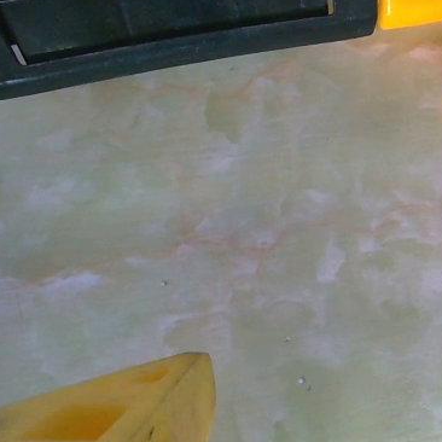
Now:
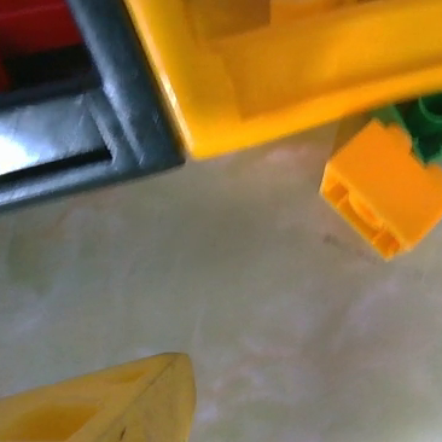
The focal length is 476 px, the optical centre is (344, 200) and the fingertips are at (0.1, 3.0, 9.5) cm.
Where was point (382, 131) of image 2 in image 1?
out of view
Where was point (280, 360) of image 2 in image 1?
[424, 209]
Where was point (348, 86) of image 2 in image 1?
out of view
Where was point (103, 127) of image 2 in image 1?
out of view
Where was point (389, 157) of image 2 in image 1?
out of view
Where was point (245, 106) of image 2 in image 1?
out of view
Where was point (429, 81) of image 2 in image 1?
out of view
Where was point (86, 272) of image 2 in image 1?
[268, 127]
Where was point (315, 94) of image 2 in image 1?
out of view
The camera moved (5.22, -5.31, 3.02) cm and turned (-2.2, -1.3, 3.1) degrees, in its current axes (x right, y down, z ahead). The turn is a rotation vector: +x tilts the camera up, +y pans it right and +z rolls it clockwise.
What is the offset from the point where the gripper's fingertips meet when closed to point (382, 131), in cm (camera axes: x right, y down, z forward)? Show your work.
In image 1: out of view, so can't triangulate
Depth ~ 12.8 cm
Right of the camera = (x - centre x) * depth / focal length = (382 - 344) * 12.8 / 476 = 1.0 cm
Down from the camera = (y - centre y) * depth / focal length = (131 - 200) * 12.8 / 476 = -1.9 cm
From the fingertips = (right, down, depth) - fingertips = (1.0, -1.9, 12.8) - (0.1, 3.0, 9.5) = (0.9, -4.9, 3.3) cm
Would the fingertips close on that exact spot? no
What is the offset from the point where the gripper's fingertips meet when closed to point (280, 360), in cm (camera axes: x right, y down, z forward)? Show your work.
In image 1: (424, 209)
Lens distortion: small
With the camera's turn undone = (424, 209) rotated by (2.2, 1.3, -3.1) degrees = (435, 186)
Shift in y = 186 - 360 = -174 px
Pixels from centre = 186 - 200 = -14 px
Depth = (focal length * move down - pixels from centre * move ahead) / shift = (476 * (-5.31) - (-14) * 3.02) / (-174) = (-2527.56 - (-42.28)) / (-174) = -2485.28 / (-174) = 14.3 cm
Right of the camera = (x - centre x) * depth / focal length = (280 - 344) * 14.3 / 476 = -1.9 cm
Down from the camera = (y - centre y) * depth / focal length = (360 - 200) * 14.3 / 476 = 4.8 cm
From the fingertips = (right, down, depth) - fingertips = (-1.9, 4.8, 14.3) - (0.1, 3.0, 9.5) = (-2.0, 1.8, 4.8) cm
Would the fingertips close on that exact spot? no
